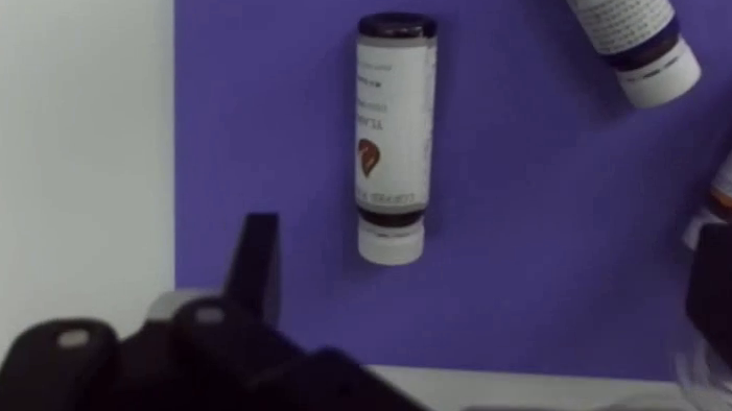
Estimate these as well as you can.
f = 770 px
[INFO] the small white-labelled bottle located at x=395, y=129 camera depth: 23cm
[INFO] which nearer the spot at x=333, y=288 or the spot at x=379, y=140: the spot at x=379, y=140
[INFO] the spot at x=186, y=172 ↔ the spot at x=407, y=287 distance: 9cm
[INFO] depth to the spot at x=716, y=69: 25cm
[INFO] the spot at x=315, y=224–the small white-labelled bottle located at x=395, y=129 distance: 5cm
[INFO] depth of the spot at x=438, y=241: 27cm
